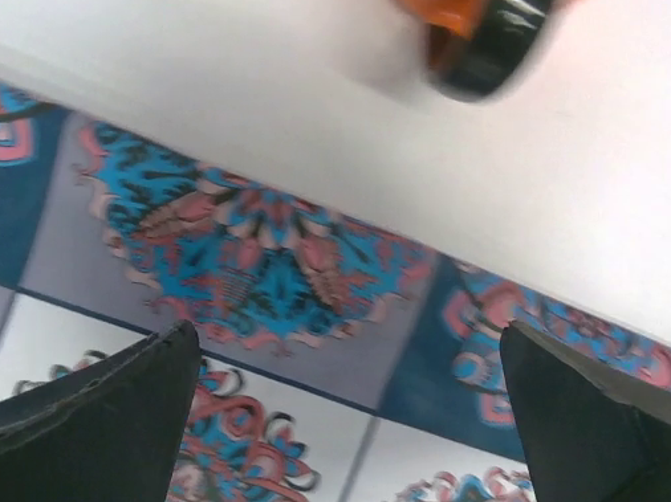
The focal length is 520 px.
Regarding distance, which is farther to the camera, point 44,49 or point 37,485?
point 44,49

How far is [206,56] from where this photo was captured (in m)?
0.162

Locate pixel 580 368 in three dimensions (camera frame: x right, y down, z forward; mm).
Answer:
(50, 24, 101)

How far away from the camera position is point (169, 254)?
0.157m

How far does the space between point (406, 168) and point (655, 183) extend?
0.094 m

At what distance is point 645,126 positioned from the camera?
182 millimetres

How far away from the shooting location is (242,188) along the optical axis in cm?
15.5

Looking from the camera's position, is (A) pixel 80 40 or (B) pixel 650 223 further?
(B) pixel 650 223

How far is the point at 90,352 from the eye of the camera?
6.18 inches

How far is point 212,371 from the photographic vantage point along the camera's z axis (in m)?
0.162

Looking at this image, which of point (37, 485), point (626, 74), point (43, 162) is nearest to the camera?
point (37, 485)

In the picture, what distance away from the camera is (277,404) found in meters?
0.164

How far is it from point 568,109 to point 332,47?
84mm

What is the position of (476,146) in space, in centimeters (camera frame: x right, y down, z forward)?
(4.8, -3.5, 17.3)

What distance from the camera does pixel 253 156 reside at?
0.163m

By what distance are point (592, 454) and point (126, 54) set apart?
6.32 inches

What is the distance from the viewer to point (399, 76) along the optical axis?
170mm

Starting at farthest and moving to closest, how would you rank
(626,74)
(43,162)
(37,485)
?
1. (626,74)
2. (43,162)
3. (37,485)

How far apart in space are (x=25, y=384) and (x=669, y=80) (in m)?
0.238

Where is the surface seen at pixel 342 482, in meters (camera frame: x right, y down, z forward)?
(0.002, 0.077, 0.167)

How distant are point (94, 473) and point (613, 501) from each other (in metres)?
0.090

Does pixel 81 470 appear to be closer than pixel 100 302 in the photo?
Yes

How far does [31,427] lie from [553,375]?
0.098 m
